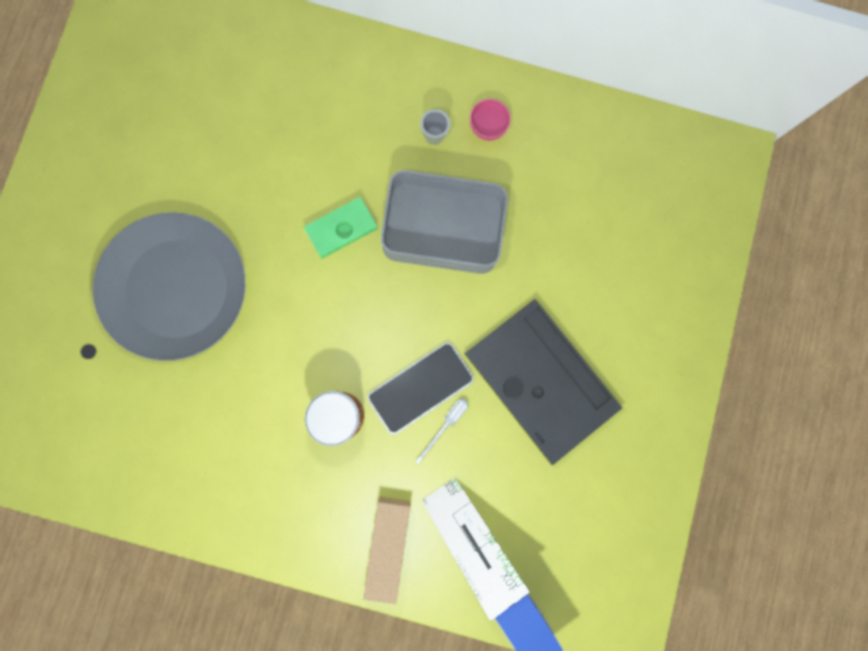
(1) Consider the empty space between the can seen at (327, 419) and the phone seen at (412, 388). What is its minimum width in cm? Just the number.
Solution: 1.1
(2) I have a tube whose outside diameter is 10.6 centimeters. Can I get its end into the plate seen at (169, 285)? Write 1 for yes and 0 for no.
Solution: 1
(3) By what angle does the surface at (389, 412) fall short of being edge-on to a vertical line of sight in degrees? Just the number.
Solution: 90
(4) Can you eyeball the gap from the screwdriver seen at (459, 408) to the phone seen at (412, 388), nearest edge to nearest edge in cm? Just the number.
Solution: 1.0
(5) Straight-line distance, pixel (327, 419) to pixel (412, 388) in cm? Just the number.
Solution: 16.0
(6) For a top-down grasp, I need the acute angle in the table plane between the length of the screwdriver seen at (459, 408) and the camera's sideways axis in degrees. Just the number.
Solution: 51
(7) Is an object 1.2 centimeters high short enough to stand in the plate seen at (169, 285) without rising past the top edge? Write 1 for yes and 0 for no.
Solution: 1
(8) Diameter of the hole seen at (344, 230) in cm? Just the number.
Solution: 2.8
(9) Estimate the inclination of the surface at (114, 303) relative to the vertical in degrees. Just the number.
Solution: 56
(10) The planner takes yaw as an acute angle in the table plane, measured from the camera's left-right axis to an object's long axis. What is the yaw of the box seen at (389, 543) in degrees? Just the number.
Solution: 82
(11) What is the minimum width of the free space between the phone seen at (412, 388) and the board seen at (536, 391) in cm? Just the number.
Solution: 0.7
